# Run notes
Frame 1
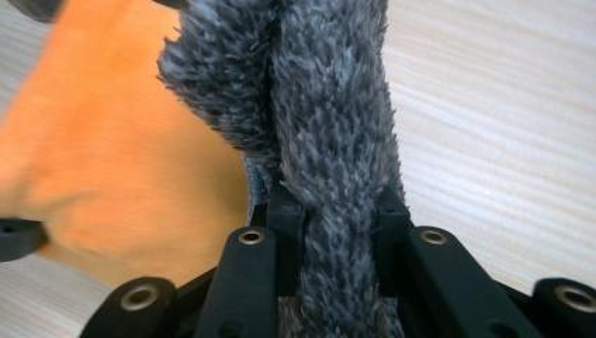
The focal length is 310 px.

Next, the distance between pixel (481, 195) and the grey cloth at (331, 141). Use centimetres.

16.7 centimetres

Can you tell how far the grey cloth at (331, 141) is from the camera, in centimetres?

7.3 centimetres

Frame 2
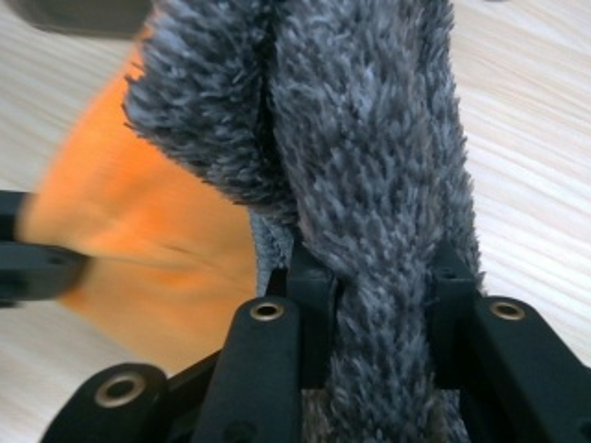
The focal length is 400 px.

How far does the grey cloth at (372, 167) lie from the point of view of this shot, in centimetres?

7.2 centimetres

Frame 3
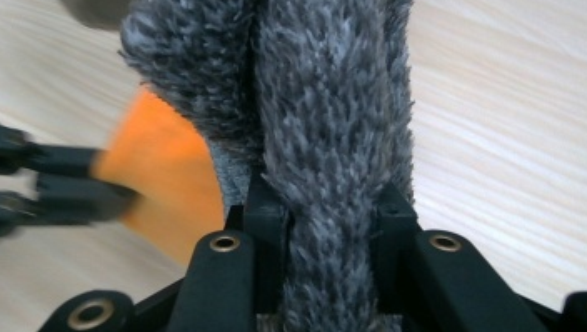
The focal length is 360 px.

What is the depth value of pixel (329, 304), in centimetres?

7.6 centimetres

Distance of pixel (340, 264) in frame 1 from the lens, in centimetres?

7.6 centimetres

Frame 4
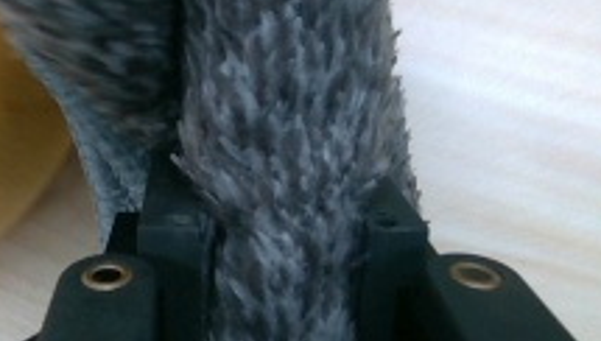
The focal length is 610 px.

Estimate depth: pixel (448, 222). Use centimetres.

16.0 centimetres

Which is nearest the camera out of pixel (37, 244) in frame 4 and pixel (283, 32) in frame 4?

pixel (283, 32) in frame 4

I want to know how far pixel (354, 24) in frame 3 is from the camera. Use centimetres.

7.0 centimetres

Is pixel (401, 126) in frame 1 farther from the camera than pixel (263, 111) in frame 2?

yes

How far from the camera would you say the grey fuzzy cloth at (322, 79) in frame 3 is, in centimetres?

7.1 centimetres

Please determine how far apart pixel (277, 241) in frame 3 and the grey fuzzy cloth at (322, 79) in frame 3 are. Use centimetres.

3.4 centimetres

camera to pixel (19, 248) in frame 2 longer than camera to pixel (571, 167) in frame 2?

no

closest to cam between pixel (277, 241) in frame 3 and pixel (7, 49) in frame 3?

pixel (277, 241) in frame 3

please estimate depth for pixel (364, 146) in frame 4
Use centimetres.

8.0 centimetres

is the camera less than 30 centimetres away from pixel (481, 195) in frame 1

yes

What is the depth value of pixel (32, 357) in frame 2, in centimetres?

18.4 centimetres

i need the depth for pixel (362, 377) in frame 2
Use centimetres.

7.5 centimetres

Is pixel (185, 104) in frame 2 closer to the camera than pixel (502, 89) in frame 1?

yes

